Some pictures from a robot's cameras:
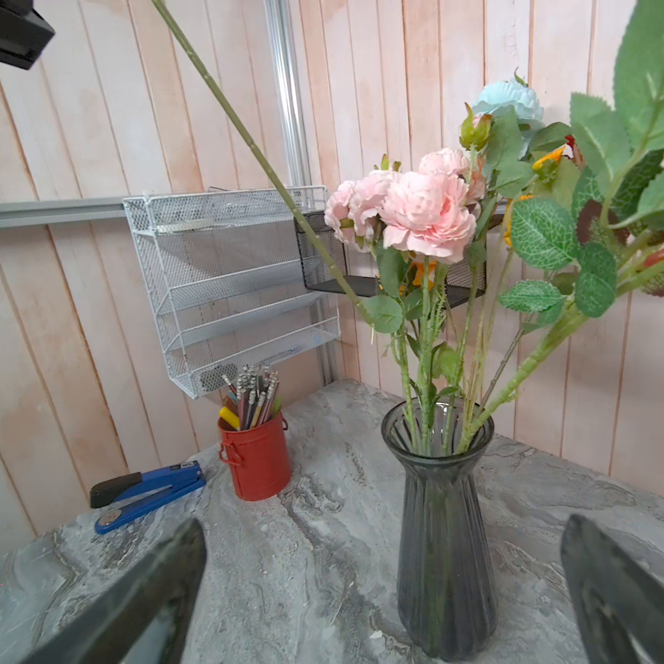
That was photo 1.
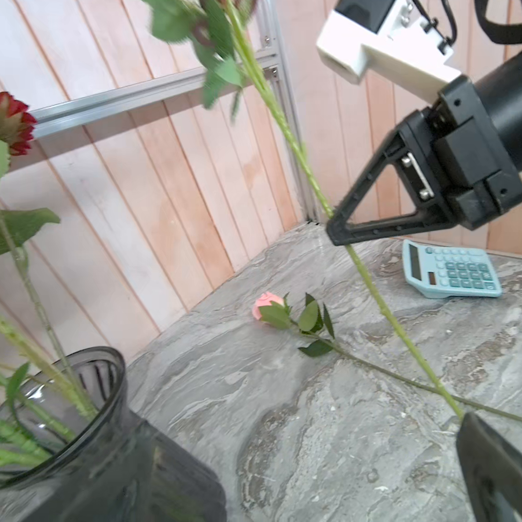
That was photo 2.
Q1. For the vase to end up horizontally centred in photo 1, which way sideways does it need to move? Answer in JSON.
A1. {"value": "left"}

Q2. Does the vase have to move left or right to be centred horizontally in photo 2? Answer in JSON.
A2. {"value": "right"}

